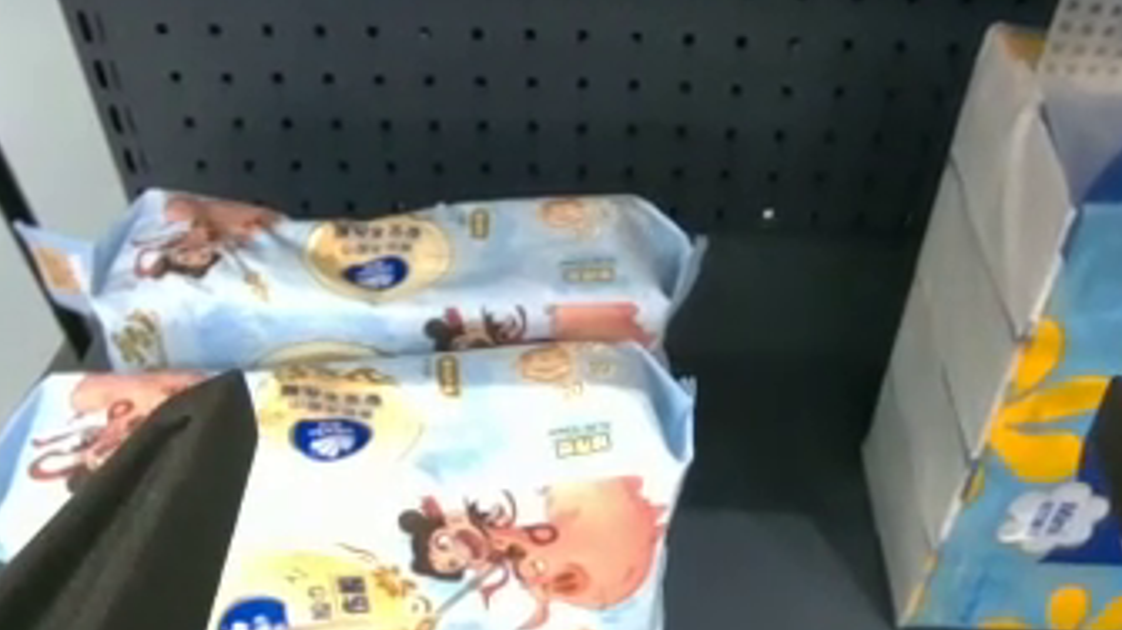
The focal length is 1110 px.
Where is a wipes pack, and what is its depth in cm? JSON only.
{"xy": [222, 286], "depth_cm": 39.8}
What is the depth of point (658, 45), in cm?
52.0
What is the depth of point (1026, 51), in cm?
32.9
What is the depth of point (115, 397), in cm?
35.5
